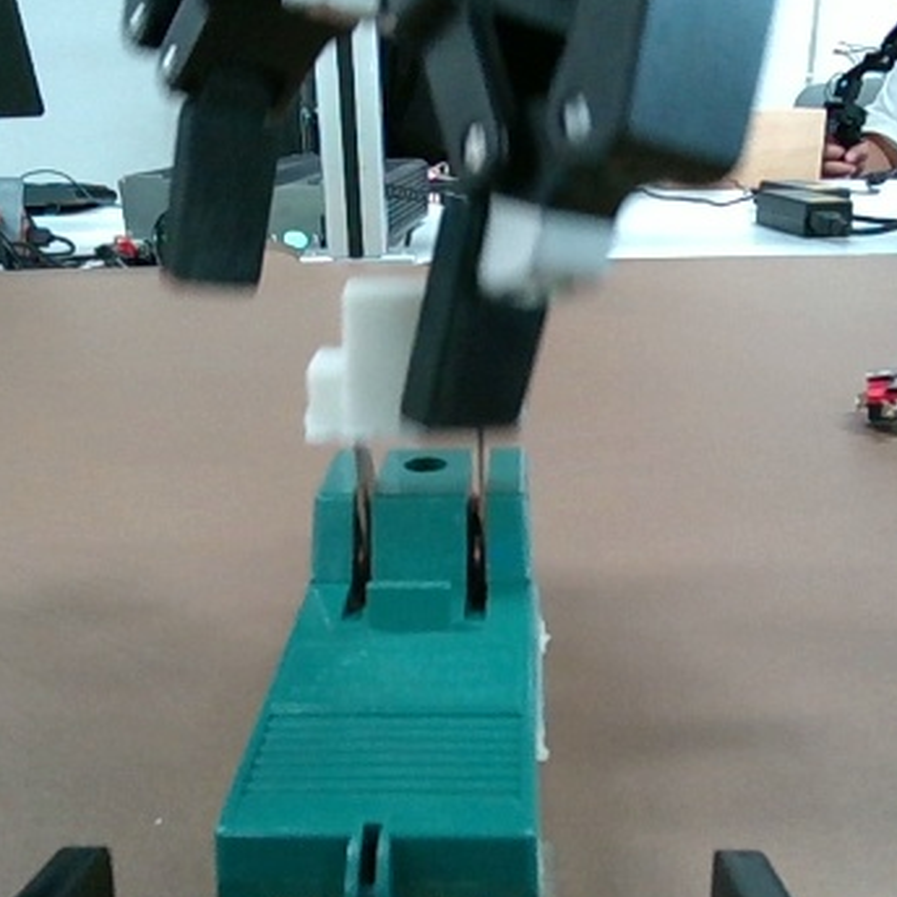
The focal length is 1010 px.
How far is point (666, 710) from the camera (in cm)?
20.8
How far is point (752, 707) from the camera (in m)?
0.209
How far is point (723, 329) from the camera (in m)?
0.521
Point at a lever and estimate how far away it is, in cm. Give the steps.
Pixel: (376, 363)
Endpoints: (348, 443), (372, 278)
Size in pixels = √((372 - 348)² + (443 - 278)²) = 167 px
Actual size ≈ 3.1 cm
Distance = focal length × actual size / size in pixels = 1010 × 3.1 / 167 = 18.7 cm
